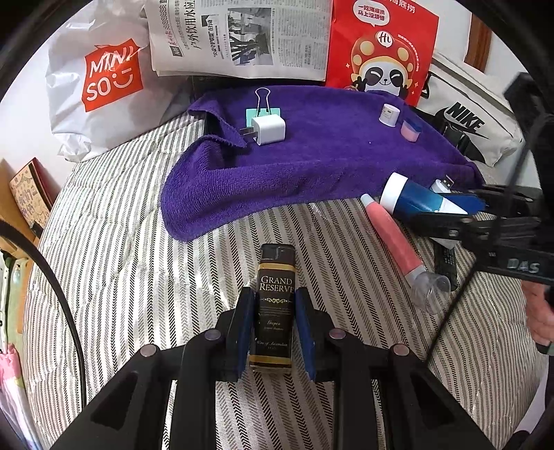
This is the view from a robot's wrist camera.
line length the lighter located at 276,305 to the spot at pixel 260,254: 41 millimetres
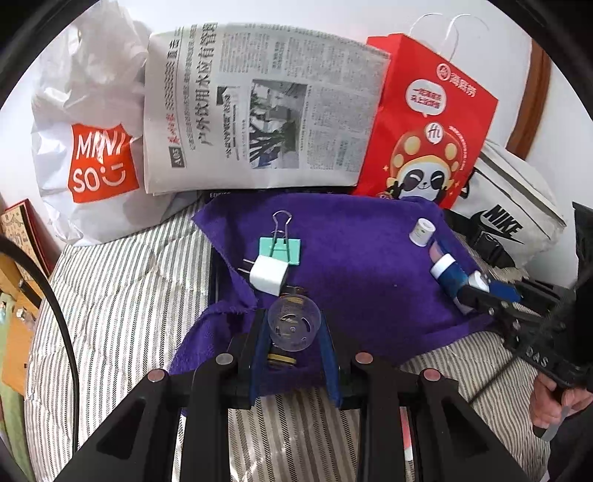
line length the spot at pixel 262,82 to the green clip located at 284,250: 184 millimetres
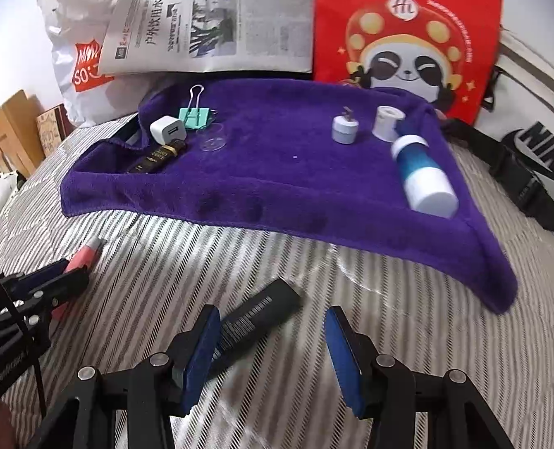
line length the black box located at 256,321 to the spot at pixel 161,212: 111 millimetres
